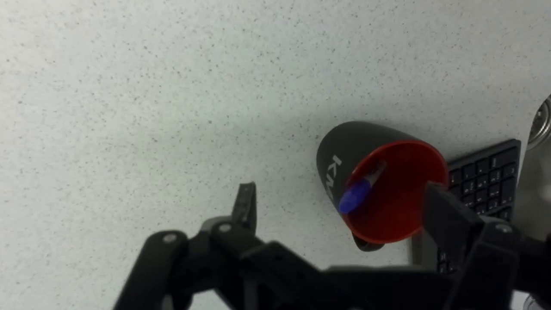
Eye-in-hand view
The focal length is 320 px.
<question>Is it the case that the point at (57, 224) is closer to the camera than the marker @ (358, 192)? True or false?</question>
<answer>False</answer>
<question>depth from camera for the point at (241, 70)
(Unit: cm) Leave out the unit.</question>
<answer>26.6</answer>
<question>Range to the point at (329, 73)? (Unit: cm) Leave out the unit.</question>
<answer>28.2</answer>
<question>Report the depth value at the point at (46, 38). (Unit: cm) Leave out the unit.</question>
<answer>23.0</answer>
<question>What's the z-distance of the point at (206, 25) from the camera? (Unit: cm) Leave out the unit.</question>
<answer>24.8</answer>
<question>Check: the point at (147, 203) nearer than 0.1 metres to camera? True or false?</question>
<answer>False</answer>
